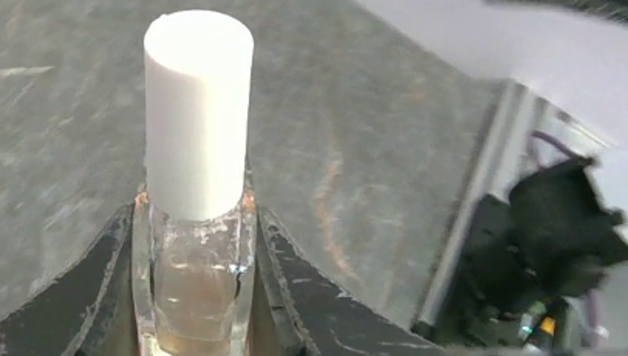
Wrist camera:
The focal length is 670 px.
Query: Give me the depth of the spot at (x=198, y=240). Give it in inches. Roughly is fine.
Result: 4 inches.
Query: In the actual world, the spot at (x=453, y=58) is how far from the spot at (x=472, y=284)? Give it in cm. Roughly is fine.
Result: 34 centimeters.
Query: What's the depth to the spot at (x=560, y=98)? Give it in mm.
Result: 833 millimeters.
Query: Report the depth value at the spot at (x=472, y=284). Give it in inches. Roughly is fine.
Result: 24 inches.
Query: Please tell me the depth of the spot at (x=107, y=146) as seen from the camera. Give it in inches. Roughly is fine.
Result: 21 inches.
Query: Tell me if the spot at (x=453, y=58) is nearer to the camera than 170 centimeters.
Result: Yes.
